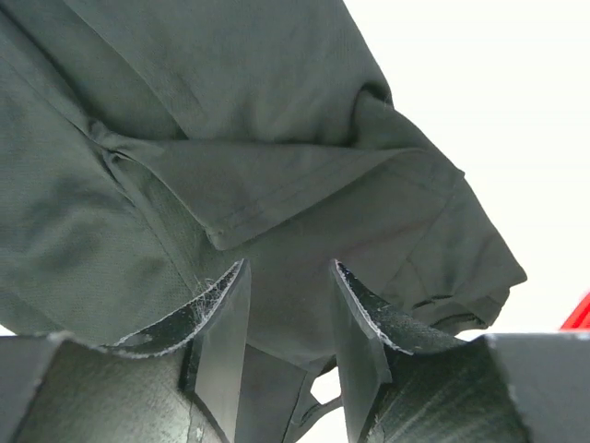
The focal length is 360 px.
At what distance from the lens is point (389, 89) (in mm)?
181

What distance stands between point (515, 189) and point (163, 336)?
219 millimetres

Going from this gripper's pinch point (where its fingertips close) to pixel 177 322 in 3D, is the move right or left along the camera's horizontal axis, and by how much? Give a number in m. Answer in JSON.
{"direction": "left", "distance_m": 0.026}

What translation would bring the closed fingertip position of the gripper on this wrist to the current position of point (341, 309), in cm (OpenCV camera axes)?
(1.7, 0.6, -3.8)

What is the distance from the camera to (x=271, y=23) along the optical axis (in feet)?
0.53

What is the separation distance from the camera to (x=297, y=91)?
0.17 metres

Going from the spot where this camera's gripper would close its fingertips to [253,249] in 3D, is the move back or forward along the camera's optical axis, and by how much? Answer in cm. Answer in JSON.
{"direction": "forward", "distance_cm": 4.8}

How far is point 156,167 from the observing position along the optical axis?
0.17 meters

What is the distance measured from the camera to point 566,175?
22.0 centimetres

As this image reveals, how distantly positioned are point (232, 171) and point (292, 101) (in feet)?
0.15

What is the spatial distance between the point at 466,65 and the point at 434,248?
0.338 feet

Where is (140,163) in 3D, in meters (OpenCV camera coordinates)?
(-0.072, -0.028, 0.170)

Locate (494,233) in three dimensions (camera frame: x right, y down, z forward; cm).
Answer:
(12.6, 0.7, 22.4)

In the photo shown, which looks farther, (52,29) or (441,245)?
(441,245)

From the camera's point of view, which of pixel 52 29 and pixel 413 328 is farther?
pixel 52 29

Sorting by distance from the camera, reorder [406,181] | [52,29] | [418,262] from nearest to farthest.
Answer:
[52,29] → [406,181] → [418,262]

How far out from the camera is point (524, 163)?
0.695 ft

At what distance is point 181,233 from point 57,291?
0.230 feet

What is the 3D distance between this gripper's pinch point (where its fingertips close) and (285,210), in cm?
5.2

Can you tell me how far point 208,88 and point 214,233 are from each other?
0.237ft

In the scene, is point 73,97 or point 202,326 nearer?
point 202,326

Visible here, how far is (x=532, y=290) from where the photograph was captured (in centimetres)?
24.6

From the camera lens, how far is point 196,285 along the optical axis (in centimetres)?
19.8

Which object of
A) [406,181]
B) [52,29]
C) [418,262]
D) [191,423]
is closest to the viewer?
[191,423]

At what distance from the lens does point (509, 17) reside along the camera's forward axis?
0.595ft

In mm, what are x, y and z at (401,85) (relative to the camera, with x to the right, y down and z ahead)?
(55, -70, 183)

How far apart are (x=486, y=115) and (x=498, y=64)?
1.04 inches
